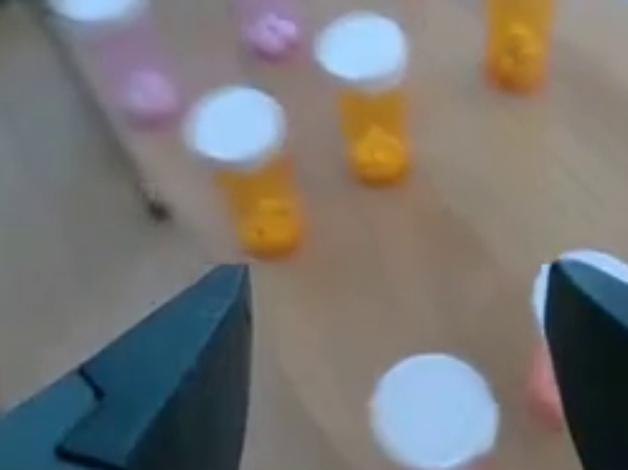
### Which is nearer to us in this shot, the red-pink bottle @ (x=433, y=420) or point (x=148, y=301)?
the red-pink bottle @ (x=433, y=420)

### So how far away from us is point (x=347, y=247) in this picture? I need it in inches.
11 in

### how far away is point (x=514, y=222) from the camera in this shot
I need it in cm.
28 cm

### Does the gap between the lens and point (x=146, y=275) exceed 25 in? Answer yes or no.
no

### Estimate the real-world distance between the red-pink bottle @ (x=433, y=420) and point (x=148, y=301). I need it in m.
0.31 m

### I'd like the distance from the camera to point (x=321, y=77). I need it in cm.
32 cm

